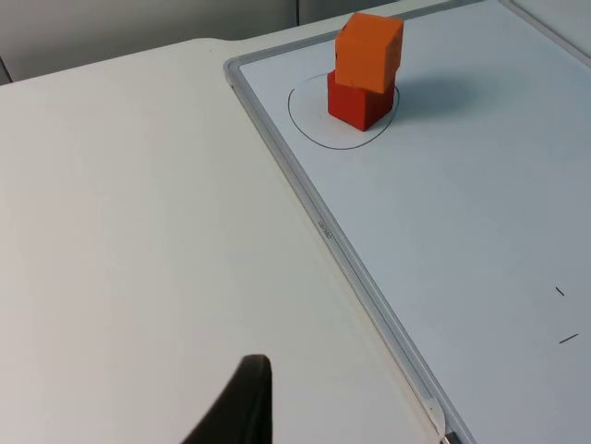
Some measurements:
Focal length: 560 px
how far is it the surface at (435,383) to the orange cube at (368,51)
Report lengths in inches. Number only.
11.6
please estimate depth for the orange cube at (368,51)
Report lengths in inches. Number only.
20.4
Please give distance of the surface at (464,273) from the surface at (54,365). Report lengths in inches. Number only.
12.9
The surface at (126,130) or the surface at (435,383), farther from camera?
surface at (126,130)
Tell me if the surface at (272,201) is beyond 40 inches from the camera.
nope
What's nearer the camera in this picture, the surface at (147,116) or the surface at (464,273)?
surface at (464,273)
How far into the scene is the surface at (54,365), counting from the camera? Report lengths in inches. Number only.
17.0
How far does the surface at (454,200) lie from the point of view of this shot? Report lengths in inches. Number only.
20.5
